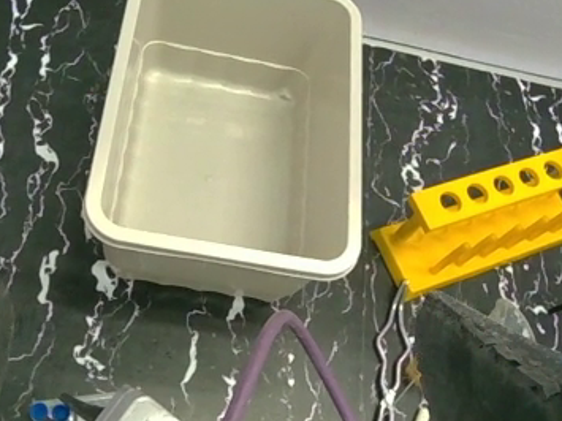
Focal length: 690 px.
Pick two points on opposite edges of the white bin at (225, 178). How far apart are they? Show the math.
Real span ≈ 21.4 cm
Edge pixels: (103, 109), (360, 152)
Span in pixels = √((360 − 103)² + (152 − 109)²) = 261 px
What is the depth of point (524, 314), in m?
0.702
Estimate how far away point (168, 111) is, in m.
0.717
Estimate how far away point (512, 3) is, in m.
0.783
